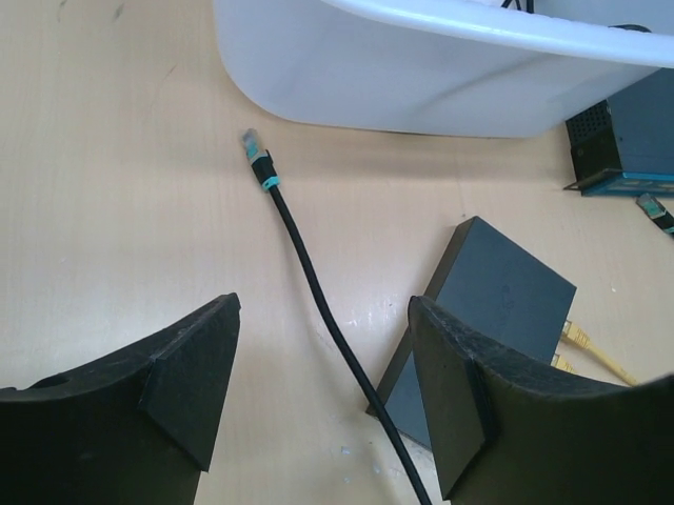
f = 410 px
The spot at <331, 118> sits 0.29 m from the camera.
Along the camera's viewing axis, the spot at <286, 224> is 0.27 m out.
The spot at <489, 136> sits 0.33 m from the camera.
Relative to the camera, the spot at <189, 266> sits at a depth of 0.26 m.
